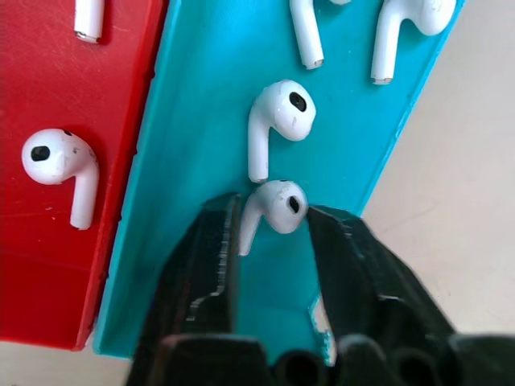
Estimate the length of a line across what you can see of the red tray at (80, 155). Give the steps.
Physical size: about 8.6 cm
Edges: (76, 349), (83, 42)
Size in pixels = sqrt((83 - 76)^2 + (349 - 42)^2) = 307 px
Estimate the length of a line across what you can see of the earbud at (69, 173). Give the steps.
Physical size: about 2.5 cm
Edges: (35, 133), (94, 201)
Size in pixels = sqrt((94 - 35)^2 + (201 - 133)^2) = 90 px
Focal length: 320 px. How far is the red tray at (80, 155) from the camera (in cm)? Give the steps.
Depth = focal length * physical size / size in pixels = 320 * 8.6 / 307 = 9.0 cm
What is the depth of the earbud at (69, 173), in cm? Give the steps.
Depth = focal length * physical size / size in pixels = 320 * 2.5 / 90 = 8.9 cm
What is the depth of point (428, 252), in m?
0.128
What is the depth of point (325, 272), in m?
0.085
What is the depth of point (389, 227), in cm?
12.2
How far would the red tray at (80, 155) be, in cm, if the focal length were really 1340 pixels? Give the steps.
Depth = focal length * physical size / size in pixels = 1340 * 8.6 / 307 = 37.5 cm
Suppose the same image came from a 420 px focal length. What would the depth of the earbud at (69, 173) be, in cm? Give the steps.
Depth = focal length * physical size / size in pixels = 420 * 2.5 / 90 = 11.7 cm
